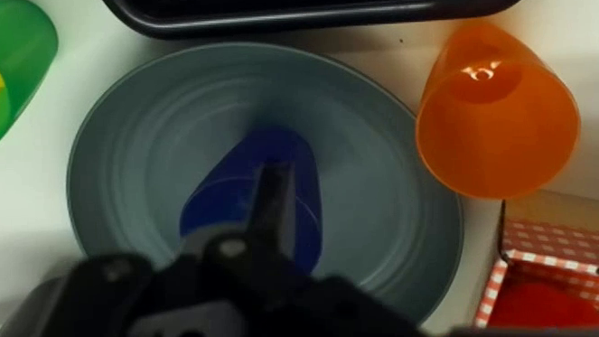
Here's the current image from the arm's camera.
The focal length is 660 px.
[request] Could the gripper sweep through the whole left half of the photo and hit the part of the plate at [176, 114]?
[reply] Yes.
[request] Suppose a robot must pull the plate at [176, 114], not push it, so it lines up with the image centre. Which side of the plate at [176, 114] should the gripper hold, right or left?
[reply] Right.
